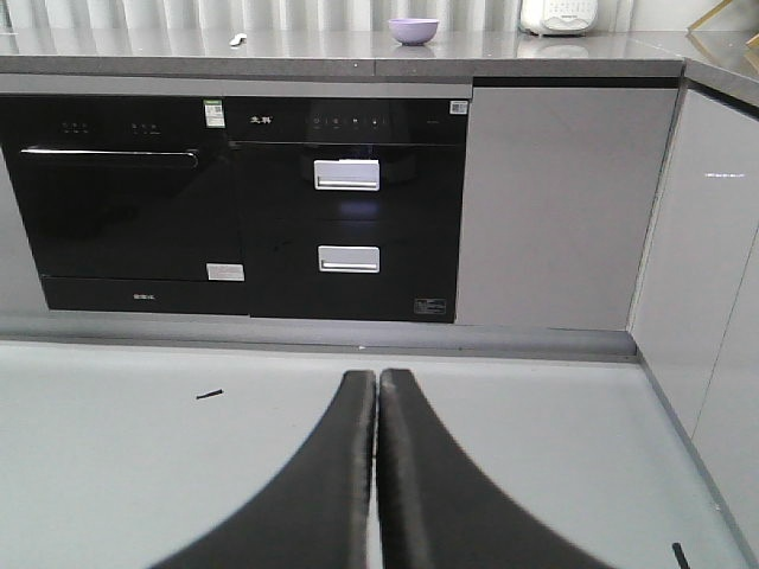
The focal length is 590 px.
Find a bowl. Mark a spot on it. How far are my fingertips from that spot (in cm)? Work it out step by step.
Where the fingertips would meet: pixel (380, 412), depth ≈ 12.0 cm
Bowl: pixel (409, 30), depth ≈ 147.2 cm
Forward = object depth - fingertip depth = 147.2 - 12.0 = 135.2 cm
Right of the fingertips ≈ 7.3 cm
Down from the fingertips ≈ -61.7 cm
Distance = √(forward² + right² + down²) = √(135.2² + 7.3² + (-61.7)²) = 148.8 cm
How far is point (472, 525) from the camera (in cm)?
6.7
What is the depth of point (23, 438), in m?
1.400
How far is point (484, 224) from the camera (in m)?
1.493
